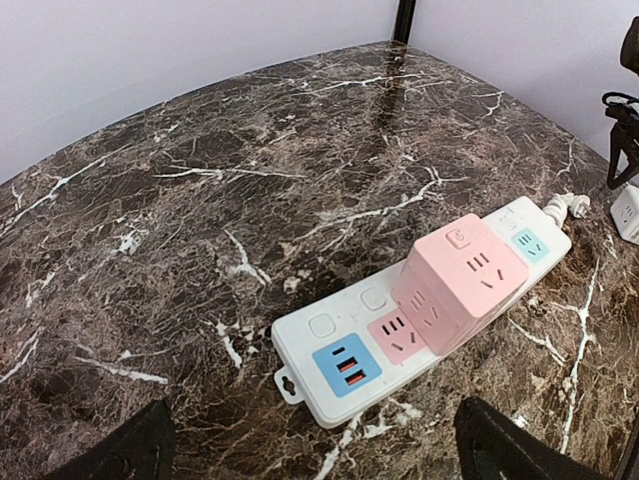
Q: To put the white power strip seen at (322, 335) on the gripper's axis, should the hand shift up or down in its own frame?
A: down
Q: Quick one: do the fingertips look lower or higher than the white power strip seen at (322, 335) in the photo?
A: lower
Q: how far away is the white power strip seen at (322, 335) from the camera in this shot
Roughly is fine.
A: 9 inches
